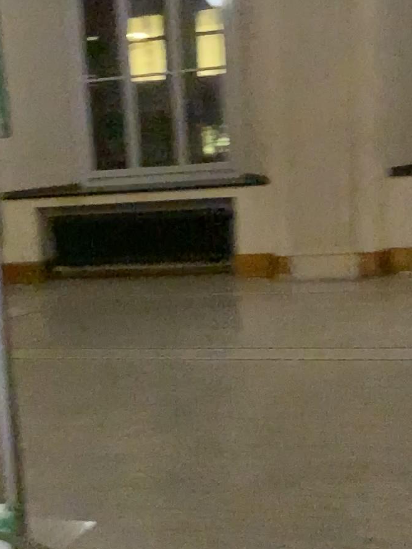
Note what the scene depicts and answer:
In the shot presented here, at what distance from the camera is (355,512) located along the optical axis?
11.6 feet

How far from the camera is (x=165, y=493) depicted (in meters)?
3.83

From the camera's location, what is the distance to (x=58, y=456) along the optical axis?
14.3 ft

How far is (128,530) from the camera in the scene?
348 centimetres
